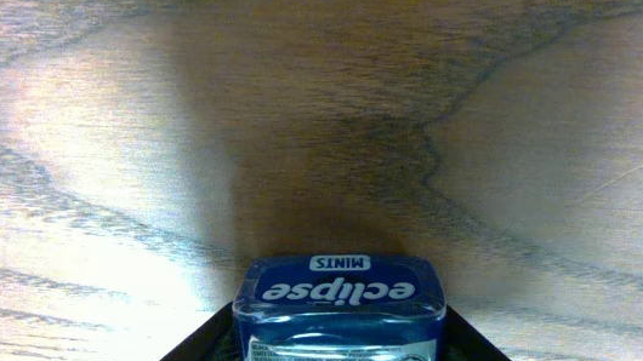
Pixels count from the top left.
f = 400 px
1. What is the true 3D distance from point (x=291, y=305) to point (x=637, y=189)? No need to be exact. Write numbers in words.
Eight centimetres
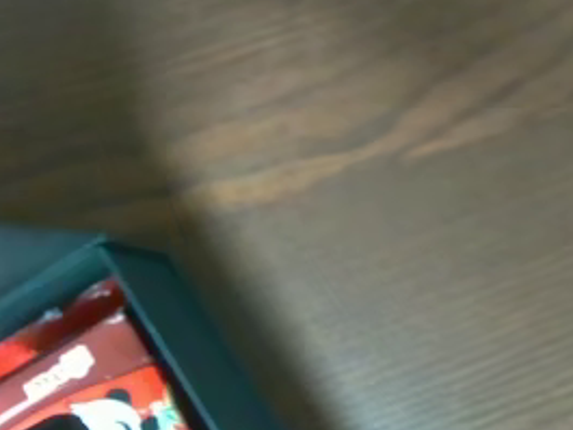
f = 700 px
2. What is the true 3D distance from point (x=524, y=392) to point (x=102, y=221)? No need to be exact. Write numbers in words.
Twenty-three centimetres
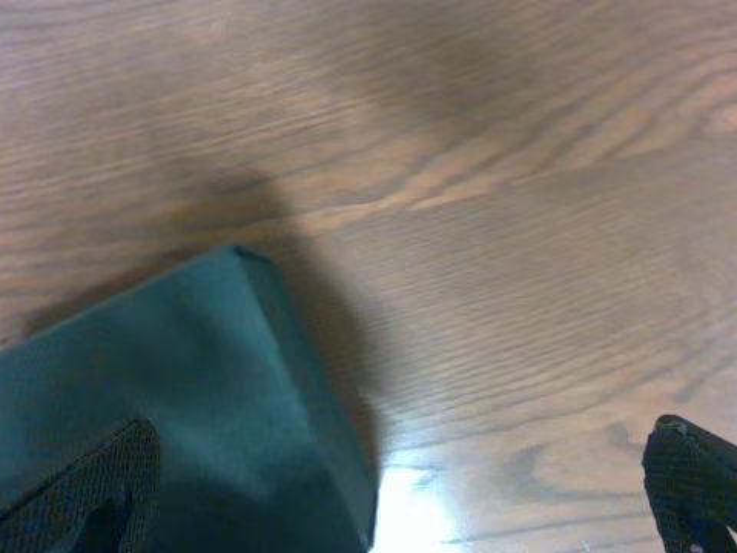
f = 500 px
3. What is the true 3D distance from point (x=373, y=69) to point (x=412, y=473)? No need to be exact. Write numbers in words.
Twenty-nine centimetres
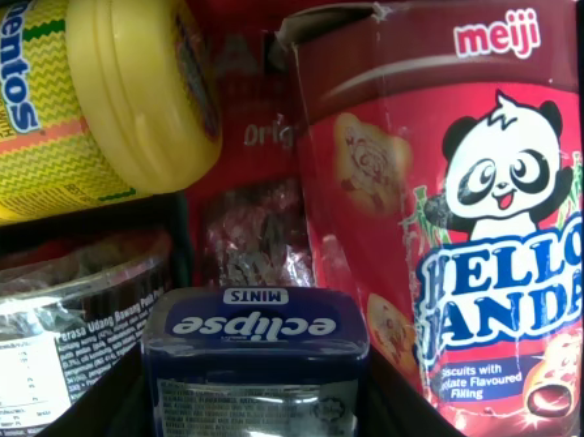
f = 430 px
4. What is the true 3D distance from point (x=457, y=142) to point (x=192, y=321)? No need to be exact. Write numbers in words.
Six centimetres
